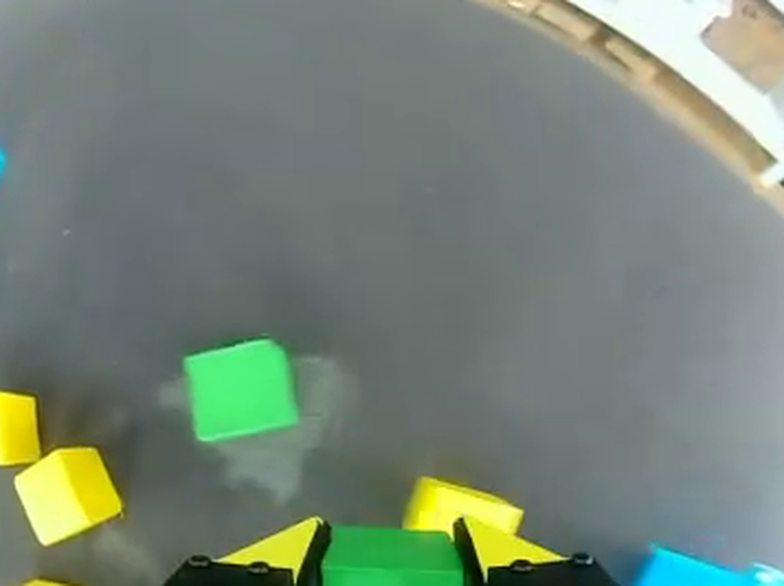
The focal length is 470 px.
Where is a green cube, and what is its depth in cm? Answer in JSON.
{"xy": [240, 382], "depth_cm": 14.5}
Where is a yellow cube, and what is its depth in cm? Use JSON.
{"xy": [69, 492], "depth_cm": 13.4}
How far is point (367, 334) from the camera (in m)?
0.18
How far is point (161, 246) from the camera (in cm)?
17.5
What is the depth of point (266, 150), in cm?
18.4
